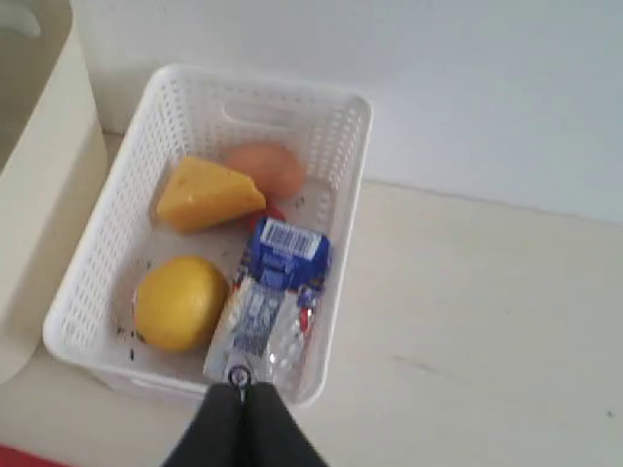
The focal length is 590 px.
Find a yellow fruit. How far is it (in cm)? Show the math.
Location: (182, 295)
Opposite edges: (163, 347), (193, 257)
Size in pixels = √((193 − 163)² + (347 − 257)²) = 95 px
Physical size ≈ 5.8 cm
Distance = focal length × physical size ÷ size in pixels = 590 × 5.8 ÷ 95 = 36.0 cm
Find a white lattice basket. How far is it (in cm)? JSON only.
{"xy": [195, 110], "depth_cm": 41.6}
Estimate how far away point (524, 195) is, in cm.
41.8
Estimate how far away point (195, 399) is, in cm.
33.6
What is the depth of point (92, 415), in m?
0.37
